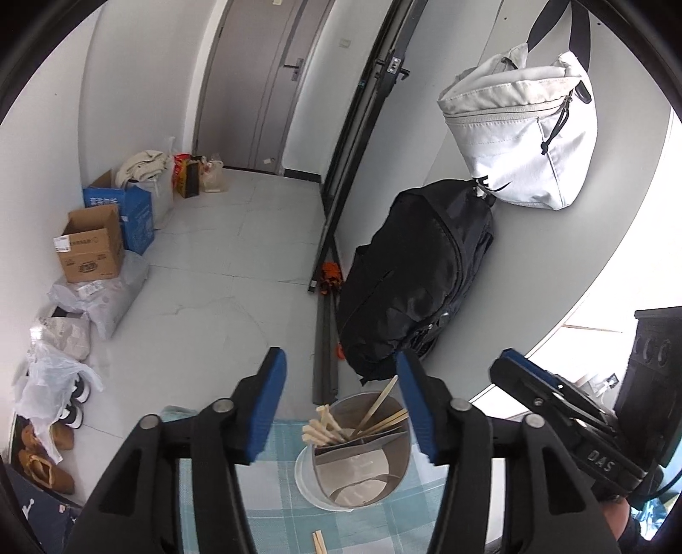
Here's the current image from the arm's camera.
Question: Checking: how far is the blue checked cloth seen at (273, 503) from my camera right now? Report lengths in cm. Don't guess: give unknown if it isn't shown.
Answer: 25.7 cm.

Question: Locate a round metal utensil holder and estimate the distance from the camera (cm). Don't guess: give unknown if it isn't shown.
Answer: (356, 463), 26.8 cm

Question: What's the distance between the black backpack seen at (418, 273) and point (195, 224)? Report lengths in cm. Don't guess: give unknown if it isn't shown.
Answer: 135.8 cm.

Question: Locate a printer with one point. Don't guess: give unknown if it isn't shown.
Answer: unknown

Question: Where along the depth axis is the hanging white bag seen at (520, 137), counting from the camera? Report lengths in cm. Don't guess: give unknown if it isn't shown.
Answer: 21.2 cm.

